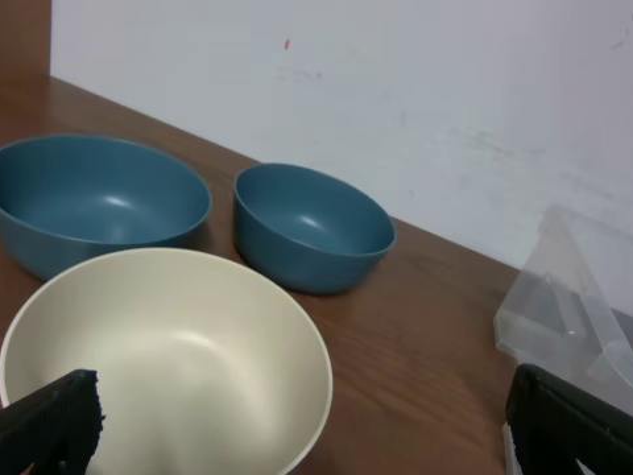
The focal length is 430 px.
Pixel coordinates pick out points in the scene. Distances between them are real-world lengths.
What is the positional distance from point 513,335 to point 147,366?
31.6 centimetres

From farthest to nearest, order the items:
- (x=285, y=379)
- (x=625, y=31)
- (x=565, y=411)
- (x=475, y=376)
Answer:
(x=625, y=31) → (x=475, y=376) → (x=285, y=379) → (x=565, y=411)

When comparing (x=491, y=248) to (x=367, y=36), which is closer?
(x=367, y=36)

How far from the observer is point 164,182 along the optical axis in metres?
0.398

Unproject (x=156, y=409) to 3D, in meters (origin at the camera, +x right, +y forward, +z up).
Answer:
(-0.096, 0.251, -0.103)

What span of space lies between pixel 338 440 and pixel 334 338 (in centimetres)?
9.5

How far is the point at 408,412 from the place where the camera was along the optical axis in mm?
327

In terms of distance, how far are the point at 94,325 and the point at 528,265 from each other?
35.4cm

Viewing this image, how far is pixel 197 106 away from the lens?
0.608 metres

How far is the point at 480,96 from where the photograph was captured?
52.4 cm

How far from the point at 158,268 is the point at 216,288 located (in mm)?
41

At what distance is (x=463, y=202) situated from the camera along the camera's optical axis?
58.7cm

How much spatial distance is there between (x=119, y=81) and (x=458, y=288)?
55.3 centimetres

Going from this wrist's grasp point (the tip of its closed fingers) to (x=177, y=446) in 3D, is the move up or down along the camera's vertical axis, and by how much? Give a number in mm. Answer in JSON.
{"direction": "down", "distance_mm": 85}

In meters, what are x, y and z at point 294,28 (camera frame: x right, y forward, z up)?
(-0.028, 0.534, 0.261)

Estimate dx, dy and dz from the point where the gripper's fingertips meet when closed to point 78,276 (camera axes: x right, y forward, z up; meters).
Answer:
(-0.137, 0.154, 0.011)

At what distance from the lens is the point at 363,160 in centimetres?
59.0

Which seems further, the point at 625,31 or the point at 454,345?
the point at 625,31

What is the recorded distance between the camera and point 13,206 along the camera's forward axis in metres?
0.333

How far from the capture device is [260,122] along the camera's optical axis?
1.960ft

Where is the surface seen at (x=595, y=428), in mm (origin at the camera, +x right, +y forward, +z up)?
(42, 66, -29)

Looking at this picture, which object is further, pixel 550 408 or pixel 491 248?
pixel 491 248

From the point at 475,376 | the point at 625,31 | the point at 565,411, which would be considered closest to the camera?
the point at 565,411

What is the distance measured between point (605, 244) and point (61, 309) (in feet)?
1.567

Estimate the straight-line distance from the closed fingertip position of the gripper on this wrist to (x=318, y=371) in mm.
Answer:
163

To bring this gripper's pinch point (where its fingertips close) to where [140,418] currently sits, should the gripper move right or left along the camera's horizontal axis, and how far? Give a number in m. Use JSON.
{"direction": "left", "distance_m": 0.097}

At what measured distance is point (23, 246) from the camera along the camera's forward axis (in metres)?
0.278
